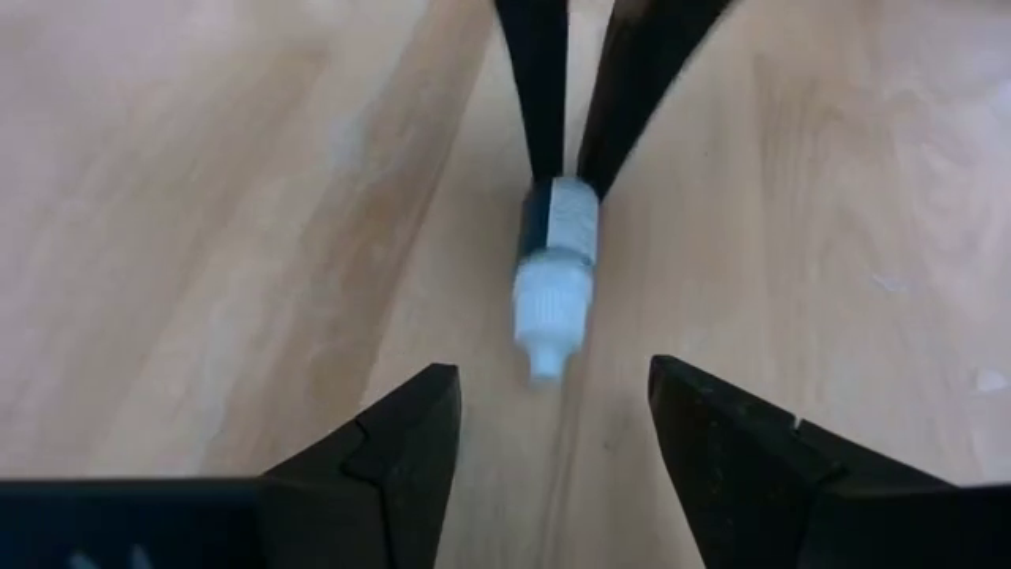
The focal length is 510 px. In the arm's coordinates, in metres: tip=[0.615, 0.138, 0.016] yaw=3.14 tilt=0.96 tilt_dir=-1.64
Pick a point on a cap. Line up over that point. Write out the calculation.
Cap: pixel (548, 301)
Spot straight below the gripper: (553, 382)
Error right in the image ≈ -0.003 m
Error up in the image ≈ 0.014 m
Image right, in the arm's axes = (cos(yaw), sin(yaw)) = (cos(3.14), sin(3.14)) = (-1.000, 0.002)
Image up, in the arm's axes = (-sin(yaw), cos(yaw)) = (-0.002, -1.000)
Move = error right · image right + error up · image up = -0.003 · (-1.000, 0.002) + 0.014 · (-0.002, -1.000) = (0.003, -0.014) m
New position = tip + move = (0.615, 0.138) + (0.003, -0.014) = (0.618, 0.124) m
Length of the move = √(0.003² + (-0.014)²) = 0.014 m
Lined up before moving (within 0.02 m)? 0.014 < 0.02, so yes
